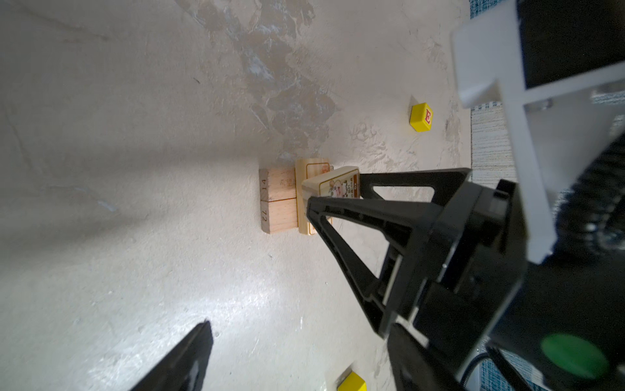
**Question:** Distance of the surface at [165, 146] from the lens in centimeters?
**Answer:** 14.4 cm

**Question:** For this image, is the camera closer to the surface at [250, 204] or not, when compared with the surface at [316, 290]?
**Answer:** yes

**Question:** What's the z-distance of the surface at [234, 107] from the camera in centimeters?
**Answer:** 17.0 cm

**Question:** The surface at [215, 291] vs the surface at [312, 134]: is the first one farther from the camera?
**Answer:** no

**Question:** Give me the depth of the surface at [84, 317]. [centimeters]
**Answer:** 12.3 cm

